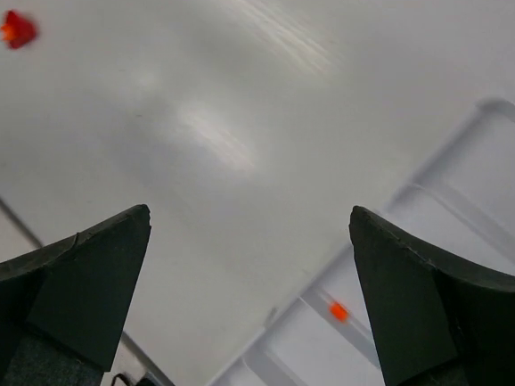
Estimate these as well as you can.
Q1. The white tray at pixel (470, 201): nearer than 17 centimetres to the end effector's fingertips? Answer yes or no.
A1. no

